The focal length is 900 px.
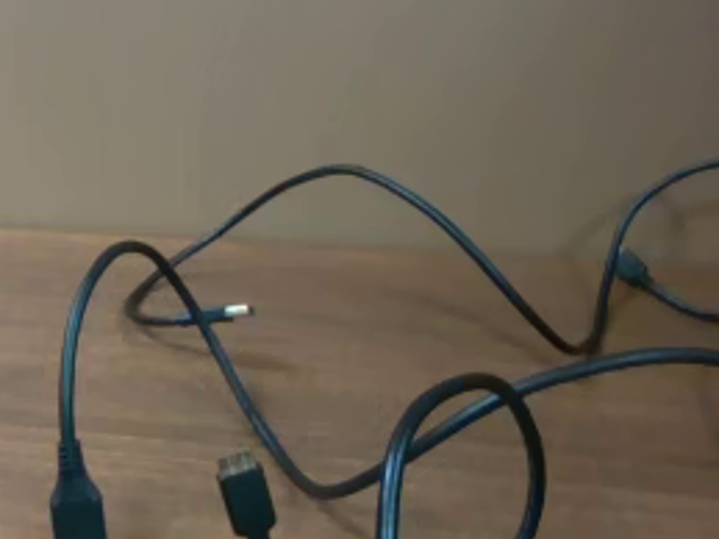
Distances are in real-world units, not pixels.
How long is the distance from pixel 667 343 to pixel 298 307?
0.695 feet

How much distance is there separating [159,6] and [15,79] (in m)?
0.11

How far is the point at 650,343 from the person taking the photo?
572mm

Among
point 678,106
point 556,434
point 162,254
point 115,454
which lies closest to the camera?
point 115,454

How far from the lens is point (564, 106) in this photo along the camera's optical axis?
614mm

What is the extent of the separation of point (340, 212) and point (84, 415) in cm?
26.4

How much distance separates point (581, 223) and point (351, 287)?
0.557ft

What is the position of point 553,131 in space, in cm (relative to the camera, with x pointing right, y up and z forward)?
(11.9, 8.8, 62.2)

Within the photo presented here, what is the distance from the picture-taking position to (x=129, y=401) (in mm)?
441

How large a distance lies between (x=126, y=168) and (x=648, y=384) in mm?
341

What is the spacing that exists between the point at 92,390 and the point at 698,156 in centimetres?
41.7

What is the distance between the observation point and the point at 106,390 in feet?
1.46

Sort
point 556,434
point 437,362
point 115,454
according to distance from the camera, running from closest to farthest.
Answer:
1. point 115,454
2. point 556,434
3. point 437,362

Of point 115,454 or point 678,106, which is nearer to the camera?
point 115,454

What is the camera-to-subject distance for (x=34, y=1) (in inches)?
21.37

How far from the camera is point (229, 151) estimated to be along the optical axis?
1.979ft

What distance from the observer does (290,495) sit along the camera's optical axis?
39.5 centimetres

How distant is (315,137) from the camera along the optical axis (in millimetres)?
606

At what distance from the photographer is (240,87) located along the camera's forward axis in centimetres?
58.4

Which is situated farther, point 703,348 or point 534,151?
point 534,151

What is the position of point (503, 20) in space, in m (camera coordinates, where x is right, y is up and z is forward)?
(0.083, 0.152, 0.584)

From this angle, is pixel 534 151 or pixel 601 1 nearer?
pixel 601 1

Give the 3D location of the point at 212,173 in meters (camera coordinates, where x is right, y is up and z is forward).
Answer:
(-0.101, 0.065, 0.609)
